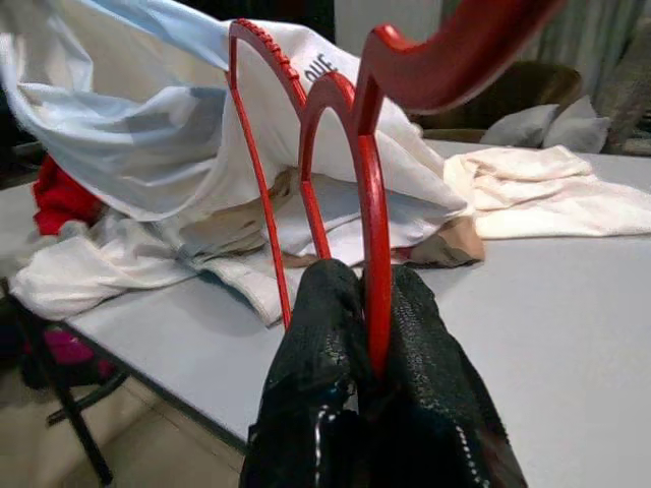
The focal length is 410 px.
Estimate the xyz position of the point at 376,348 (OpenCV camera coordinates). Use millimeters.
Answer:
(8, 17, 66)

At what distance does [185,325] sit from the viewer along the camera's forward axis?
1.109 feet

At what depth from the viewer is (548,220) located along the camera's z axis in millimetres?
463

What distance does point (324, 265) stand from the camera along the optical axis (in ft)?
0.270

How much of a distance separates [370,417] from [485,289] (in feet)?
1.077

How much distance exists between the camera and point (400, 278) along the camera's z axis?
0.081 m

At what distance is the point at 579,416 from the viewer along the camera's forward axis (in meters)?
0.239

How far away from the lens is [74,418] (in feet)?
2.714

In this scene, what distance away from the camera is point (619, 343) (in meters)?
0.290

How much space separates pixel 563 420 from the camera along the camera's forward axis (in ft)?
0.779

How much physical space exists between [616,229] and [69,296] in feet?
1.795

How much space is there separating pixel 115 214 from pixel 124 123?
19.6 cm

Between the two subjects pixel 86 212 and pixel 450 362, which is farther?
pixel 86 212

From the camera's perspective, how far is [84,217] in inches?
19.38

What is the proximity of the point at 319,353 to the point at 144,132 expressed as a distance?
0.268 meters

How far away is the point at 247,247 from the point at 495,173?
1.228ft

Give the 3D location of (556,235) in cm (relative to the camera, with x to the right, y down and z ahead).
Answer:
(25.0, -0.6, 44.2)

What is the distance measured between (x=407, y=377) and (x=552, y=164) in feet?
2.136

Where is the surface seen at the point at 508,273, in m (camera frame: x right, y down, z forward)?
(0.169, 0.031, 0.379)

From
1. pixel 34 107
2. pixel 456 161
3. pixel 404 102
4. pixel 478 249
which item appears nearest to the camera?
pixel 404 102

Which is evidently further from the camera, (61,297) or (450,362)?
(61,297)

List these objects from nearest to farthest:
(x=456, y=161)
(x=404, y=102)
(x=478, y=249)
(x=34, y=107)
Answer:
(x=404, y=102) < (x=34, y=107) < (x=478, y=249) < (x=456, y=161)

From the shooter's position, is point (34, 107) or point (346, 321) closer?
point (346, 321)
